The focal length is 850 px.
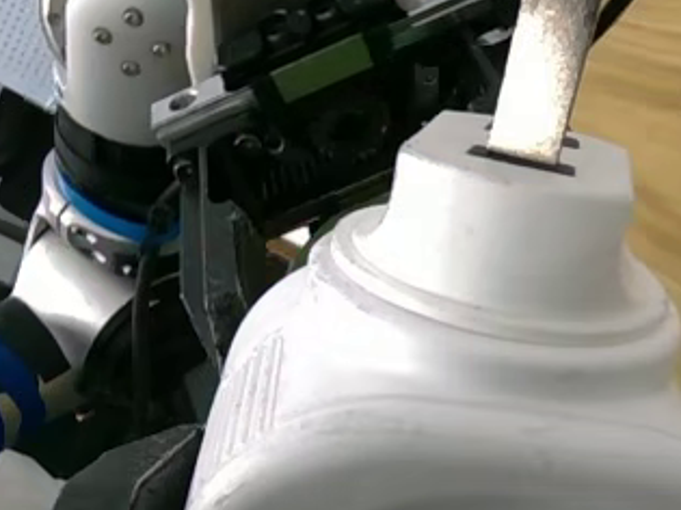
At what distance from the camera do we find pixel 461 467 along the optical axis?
67mm

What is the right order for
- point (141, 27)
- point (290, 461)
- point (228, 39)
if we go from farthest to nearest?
point (141, 27) > point (228, 39) > point (290, 461)

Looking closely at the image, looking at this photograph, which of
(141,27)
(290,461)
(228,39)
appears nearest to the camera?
(290,461)

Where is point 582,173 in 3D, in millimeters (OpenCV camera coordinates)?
(21, -7, 75)

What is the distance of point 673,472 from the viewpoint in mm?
67

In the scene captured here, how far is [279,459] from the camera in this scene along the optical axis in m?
0.067

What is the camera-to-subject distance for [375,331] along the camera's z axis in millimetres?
74

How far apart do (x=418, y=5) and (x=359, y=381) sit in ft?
0.403

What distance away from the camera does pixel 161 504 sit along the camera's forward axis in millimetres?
79

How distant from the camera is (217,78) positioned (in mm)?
180

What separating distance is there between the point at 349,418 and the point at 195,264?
0.111m

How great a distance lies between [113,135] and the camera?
281mm

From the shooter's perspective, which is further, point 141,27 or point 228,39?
point 141,27

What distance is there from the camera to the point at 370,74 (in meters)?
0.177

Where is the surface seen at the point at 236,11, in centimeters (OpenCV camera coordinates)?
(-2.1, -4.9, 18.1)

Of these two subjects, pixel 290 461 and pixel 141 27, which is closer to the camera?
pixel 290 461

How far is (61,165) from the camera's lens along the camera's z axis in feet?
0.983

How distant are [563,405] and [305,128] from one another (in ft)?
0.391

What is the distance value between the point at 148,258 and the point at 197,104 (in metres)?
0.120

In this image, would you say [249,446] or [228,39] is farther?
[228,39]

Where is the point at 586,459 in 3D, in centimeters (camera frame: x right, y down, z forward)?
(2.0, 1.7, 6.7)

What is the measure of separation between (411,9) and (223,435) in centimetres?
12.2

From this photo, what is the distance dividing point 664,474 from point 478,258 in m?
0.024
